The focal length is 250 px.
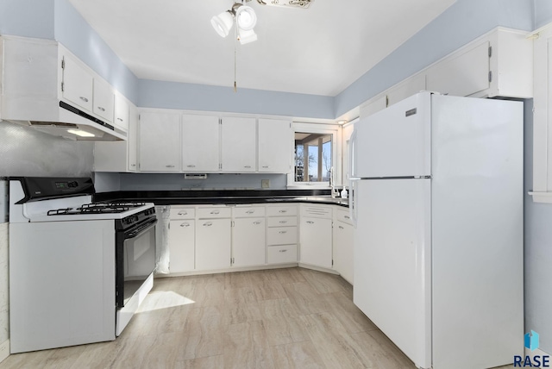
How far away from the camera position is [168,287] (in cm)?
275

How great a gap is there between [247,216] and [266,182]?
81 centimetres

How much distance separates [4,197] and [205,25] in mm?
1982

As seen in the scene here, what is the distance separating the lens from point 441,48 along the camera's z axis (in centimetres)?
199

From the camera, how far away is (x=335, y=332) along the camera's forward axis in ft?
6.30

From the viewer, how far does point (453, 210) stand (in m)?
1.46

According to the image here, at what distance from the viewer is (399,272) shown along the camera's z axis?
1595mm

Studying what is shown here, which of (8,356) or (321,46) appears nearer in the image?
(8,356)

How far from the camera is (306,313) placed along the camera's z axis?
7.22 ft

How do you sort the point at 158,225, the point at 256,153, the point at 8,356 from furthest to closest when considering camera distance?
the point at 256,153, the point at 158,225, the point at 8,356

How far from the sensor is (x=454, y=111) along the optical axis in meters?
1.45

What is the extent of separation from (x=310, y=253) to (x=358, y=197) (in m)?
1.50

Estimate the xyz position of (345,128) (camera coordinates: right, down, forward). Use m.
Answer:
(1.14, -0.92, 4.04)

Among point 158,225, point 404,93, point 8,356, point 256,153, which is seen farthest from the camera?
point 256,153

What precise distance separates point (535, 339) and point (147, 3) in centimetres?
354

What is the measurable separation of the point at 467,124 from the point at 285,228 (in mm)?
2340

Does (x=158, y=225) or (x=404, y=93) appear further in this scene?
(x=158, y=225)

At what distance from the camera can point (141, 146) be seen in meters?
3.23

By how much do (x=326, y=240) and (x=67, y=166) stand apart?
2887 millimetres

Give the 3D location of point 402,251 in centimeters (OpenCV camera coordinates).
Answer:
(80, 43, 157)

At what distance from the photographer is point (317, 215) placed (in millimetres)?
3246

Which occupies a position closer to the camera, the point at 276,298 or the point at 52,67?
the point at 52,67

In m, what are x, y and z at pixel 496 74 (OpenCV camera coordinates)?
(1.41, -0.70, 1.58)
